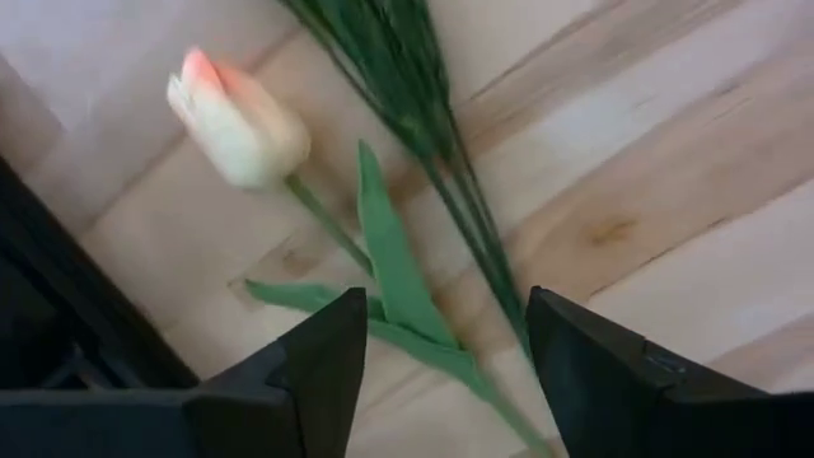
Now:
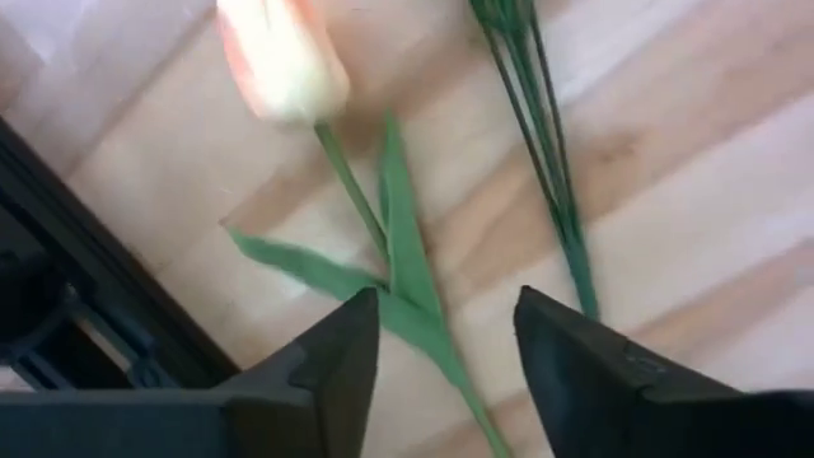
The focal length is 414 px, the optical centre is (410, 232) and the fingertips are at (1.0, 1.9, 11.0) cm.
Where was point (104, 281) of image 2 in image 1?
[108, 336]
